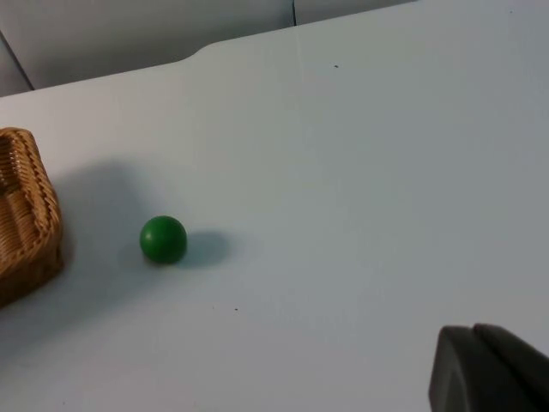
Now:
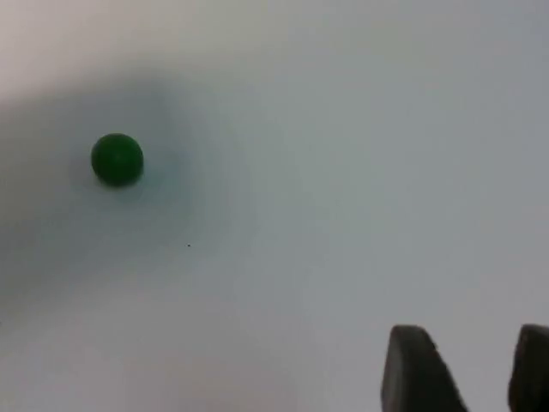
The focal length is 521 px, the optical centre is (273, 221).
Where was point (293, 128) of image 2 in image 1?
[320, 193]
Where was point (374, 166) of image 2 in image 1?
[401, 215]
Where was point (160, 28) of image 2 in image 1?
[191, 132]
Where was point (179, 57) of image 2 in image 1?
[210, 151]
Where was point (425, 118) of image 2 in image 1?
[442, 168]
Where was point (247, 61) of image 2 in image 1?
[270, 145]
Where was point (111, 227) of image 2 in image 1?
[162, 302]
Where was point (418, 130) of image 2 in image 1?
[436, 179]
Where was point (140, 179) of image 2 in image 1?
[186, 255]
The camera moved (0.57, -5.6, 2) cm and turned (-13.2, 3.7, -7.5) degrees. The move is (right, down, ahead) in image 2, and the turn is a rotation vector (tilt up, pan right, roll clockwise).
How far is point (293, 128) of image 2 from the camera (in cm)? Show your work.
In image 1: (320, 193)
Lens distortion: small
Corrected for the turn = (320, 193) rotated by (13.2, -3.7, 7.5) degrees = (299, 74)
Parallax in y = 74 - 128 = -54 px
Pixels from centre = 74 - 221 = -147 px
Depth = (focal length × move down - pixels from centre × move ahead) / parallax = (521 × (-5.6) - (-147) × 2) / (-54) = (-2917.6 - (-294)) / (-54) = -2623.6 / (-54) = 48.6 cm
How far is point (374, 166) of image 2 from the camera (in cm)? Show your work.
In image 1: (401, 215)
Lens distortion: small
Corrected for the turn = (401, 215) rotated by (13.2, -3.7, 7.5) degrees = (376, 109)
Parallax in y = 109 - 166 = -57 px
Pixels from centre = 109 - 221 = -112 px
Depth = (focal length × move down - pixels from centre × move ahead) / parallax = (521 × (-5.6) - (-112) × 2) / (-57) = (-2917.6 - (-224)) / (-57) = -2693.6 / (-57) = 47.3 cm
